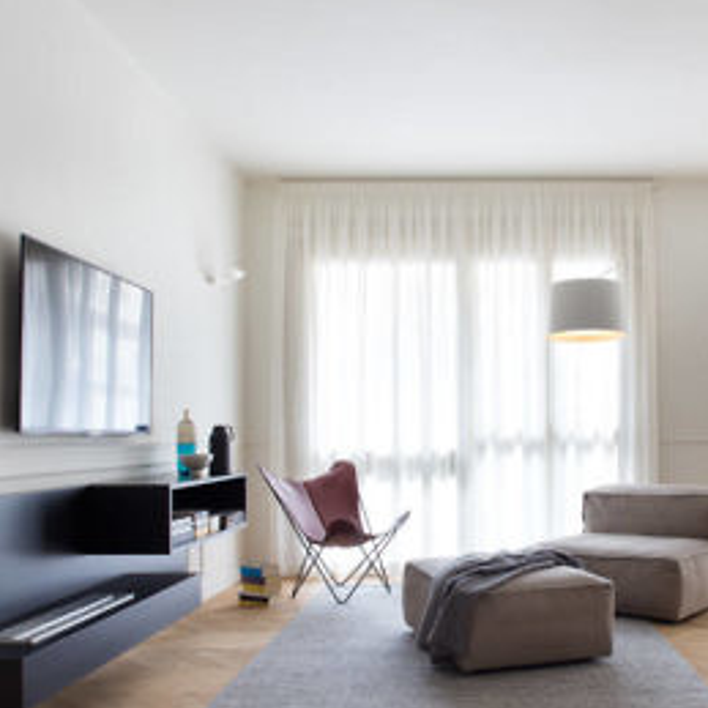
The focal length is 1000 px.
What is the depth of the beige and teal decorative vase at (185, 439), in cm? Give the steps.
Edges: (186, 408), (186, 479)
Physical size: about 35.6 cm
Size in the image = 479 - 408 = 71 px
Depth = focal length * physical size / size in the image = 1000 * 35.6 / 71 = 501.4 cm
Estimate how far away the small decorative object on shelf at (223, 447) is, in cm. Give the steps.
Edges: (221, 423), (221, 476)
Physical size: about 27.7 cm
Size in the image = 476 - 423 = 53 px
Depth = focal length * physical size / size in the image = 1000 * 27.7 / 53 = 522.6 cm
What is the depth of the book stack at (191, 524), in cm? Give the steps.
Edges: (170, 524), (211, 524)
Physical size: about 18.4 cm
Size in the image = 211 - 170 = 41 px
Depth = focal length * physical size / size in the image = 1000 * 18.4 / 41 = 448.8 cm
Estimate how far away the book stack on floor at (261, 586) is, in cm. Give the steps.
Edges: (259, 563), (259, 604)
Physical size: about 23.2 cm
Size in the image = 604 - 563 = 41 px
Depth = focal length * physical size / size in the image = 1000 * 23.2 / 41 = 565.9 cm
